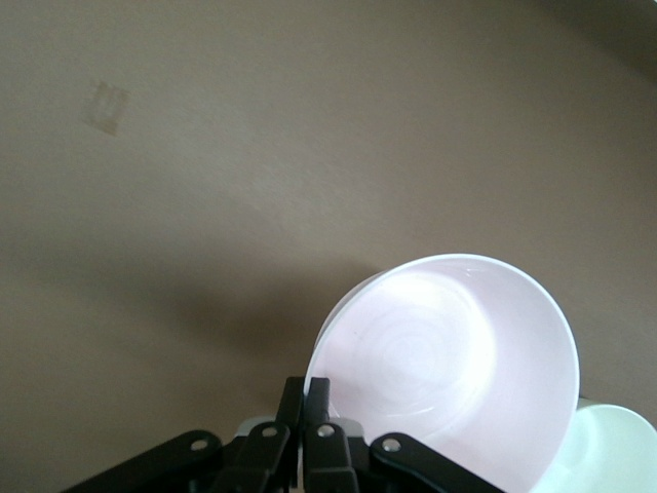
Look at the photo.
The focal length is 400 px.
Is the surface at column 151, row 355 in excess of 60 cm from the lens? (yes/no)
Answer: No
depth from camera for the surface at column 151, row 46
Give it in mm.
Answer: 245 mm
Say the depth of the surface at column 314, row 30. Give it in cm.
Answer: 26.0 cm
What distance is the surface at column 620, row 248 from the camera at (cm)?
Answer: 31.0 cm
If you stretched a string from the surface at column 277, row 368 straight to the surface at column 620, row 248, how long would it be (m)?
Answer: 0.280 m
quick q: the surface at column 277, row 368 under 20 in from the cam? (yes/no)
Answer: Yes
